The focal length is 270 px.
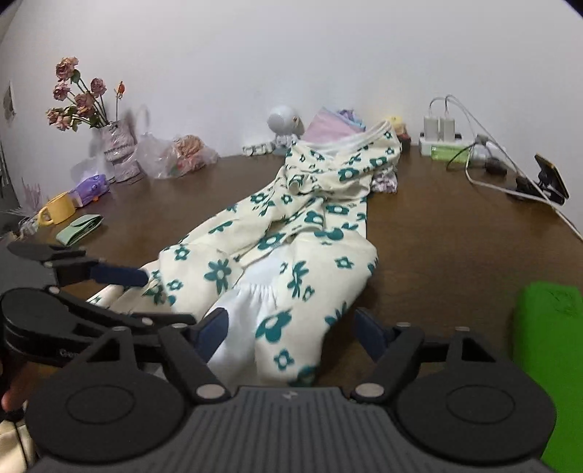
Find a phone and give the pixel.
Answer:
(550, 179)

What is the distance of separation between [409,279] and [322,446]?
0.202 m

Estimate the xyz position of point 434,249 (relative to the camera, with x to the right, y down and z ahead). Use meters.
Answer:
(0.143, 0.002, 0.249)

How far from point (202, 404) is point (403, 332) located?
0.070 m

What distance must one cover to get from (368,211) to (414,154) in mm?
303

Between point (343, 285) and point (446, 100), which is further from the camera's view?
point (446, 100)

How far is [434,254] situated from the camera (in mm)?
241

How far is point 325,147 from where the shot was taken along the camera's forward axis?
43.3 centimetres

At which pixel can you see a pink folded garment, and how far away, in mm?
(328, 125), 557 mm

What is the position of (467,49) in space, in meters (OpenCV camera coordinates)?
(0.425, -0.484, 0.421)

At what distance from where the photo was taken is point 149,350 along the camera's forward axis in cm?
7.9

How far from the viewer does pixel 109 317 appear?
136mm

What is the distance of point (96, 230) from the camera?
47.6 centimetres

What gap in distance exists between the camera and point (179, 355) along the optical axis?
0.233 feet

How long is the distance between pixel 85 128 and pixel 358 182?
4.461ft

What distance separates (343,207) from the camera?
340 millimetres

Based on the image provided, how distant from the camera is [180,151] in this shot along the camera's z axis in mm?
683

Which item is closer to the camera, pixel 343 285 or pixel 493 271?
pixel 343 285

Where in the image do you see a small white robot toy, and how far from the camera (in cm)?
[282, 121], 63.7 cm

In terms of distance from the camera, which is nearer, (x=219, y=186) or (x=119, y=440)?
(x=119, y=440)
